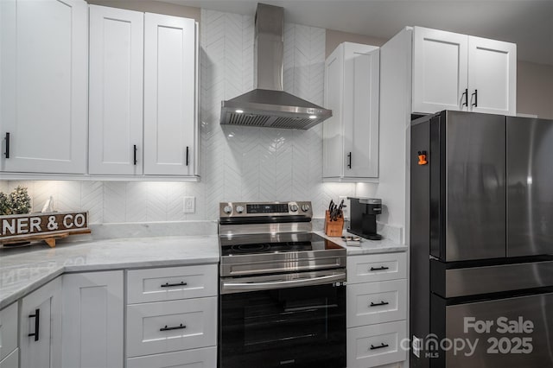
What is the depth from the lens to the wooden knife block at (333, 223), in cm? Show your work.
Edges: (328, 210), (328, 236)
Actual span parallel to the image plane: about 21.8 cm
Apparent span = 236 - 210 = 26 px
Focal length: about 270 px
Distance from the camera = focal length * actual span / apparent span = 270 * 21.8 / 26 = 226.4 cm
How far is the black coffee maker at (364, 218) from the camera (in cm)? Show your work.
Edges: (366, 197), (366, 239)
Actual span parallel to the image plane: about 33.4 cm
Apparent span = 239 - 197 = 42 px
Distance from the camera = focal length * actual span / apparent span = 270 * 33.4 / 42 = 214.7 cm
